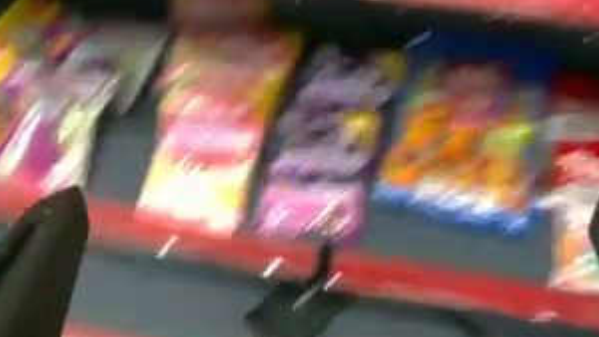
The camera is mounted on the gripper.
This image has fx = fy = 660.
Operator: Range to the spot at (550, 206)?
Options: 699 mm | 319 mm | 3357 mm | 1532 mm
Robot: 699 mm
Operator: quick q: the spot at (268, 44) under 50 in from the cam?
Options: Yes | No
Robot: Yes
